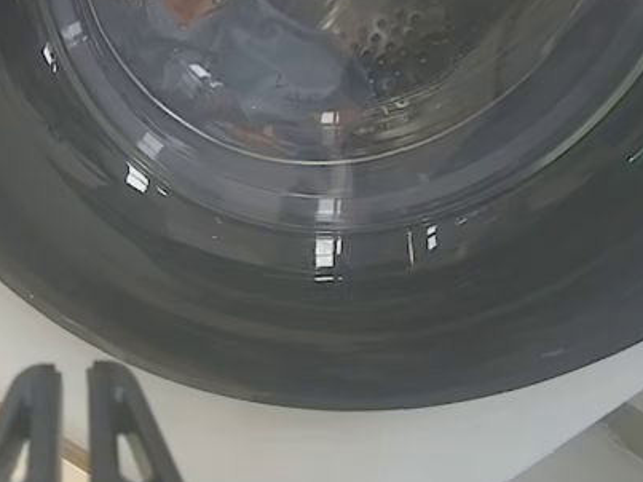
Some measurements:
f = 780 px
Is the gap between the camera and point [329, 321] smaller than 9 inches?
no
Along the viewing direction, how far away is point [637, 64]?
approximately 16.7 inches
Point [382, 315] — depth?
approximately 18.1 inches
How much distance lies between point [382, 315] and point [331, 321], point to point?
approximately 1.1 inches
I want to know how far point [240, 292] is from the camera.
approximately 17.8 inches
